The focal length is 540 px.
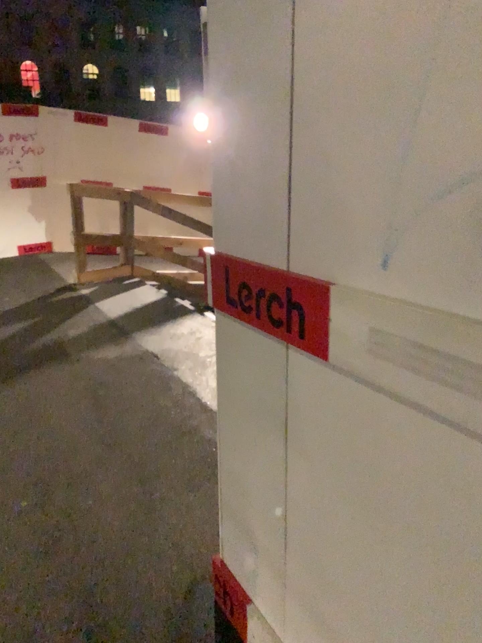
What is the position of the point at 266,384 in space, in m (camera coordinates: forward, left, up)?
(1.26, -0.06, -0.16)

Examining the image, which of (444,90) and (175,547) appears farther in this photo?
(175,547)

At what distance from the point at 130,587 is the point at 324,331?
48.9 inches

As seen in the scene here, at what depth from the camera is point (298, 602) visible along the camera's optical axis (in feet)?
4.13

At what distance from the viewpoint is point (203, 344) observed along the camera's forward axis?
4.01 meters

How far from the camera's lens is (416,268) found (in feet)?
2.47

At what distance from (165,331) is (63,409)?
54.8 inches

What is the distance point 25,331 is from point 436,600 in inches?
162

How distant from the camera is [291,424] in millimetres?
1180

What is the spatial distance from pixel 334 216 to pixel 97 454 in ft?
6.51

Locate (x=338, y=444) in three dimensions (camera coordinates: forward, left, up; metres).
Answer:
(1.02, -0.19, -0.25)

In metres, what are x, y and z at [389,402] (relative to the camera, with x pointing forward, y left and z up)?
(0.83, -0.23, -0.14)

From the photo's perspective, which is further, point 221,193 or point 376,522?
point 221,193

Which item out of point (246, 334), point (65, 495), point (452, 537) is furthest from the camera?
point (65, 495)

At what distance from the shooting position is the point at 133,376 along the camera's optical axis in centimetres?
345

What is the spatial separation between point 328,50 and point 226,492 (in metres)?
1.21

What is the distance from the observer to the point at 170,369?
11.7 ft

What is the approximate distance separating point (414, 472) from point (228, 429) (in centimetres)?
70

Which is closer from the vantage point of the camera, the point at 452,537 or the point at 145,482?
the point at 452,537

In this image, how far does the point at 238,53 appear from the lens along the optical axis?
3.76 feet

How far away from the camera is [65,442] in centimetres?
268

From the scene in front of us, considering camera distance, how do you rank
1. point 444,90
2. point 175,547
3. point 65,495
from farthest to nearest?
point 65,495
point 175,547
point 444,90

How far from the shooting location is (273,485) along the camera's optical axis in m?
1.30
